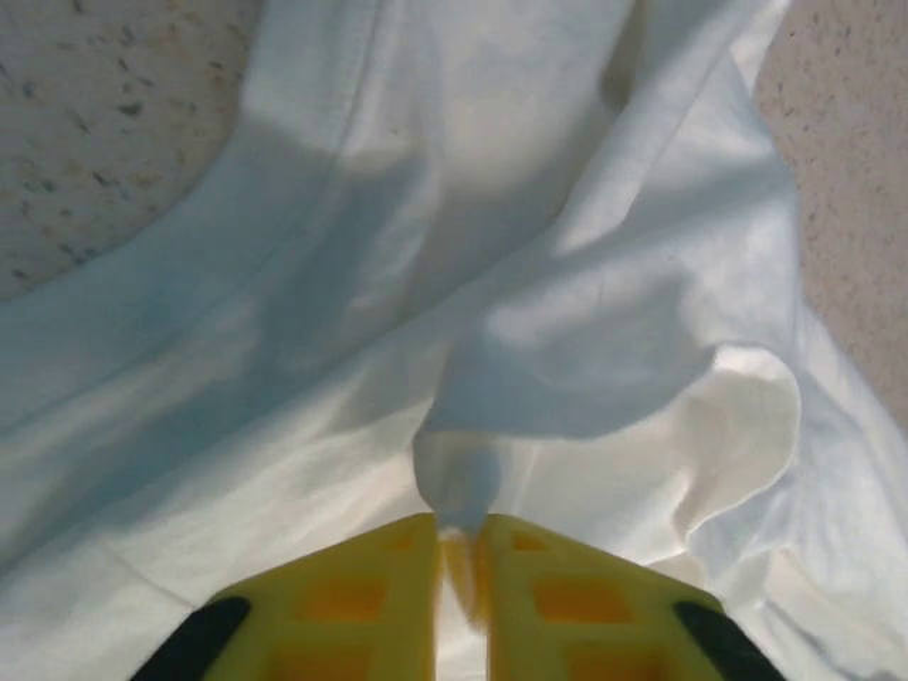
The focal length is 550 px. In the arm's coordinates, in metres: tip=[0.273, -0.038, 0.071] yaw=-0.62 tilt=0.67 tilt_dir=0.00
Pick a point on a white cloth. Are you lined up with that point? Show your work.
White cloth: pixel (480, 256)
Going straight down, the gripper lands at: (461, 542)
Gap right in the image ~ 0.037 m
Gap up in the image ~ 0.051 m
Image right, in the arm's axes = (cos(yaw), sin(yaw)) = (cos(-0.62), sin(-0.62)) = (0.814, -0.581)
Image up, in the arm's axes = (-sin(yaw), cos(yaw)) = (0.581, 0.814)
Move = gap right * image right + gap up * image up = 0.037 * (0.814, -0.581) + 0.051 * (0.581, 0.814) = (0.060, 0.020) m
Target = tip + move = (0.273, -0.038) + (0.060, 0.020) = (0.333, -0.018) m
Distance to move = sqrt(0.060**2 + 0.020**2) = 0.063 m
Lined up (within 0.02 m)? 0.063 >= 0.02, so no
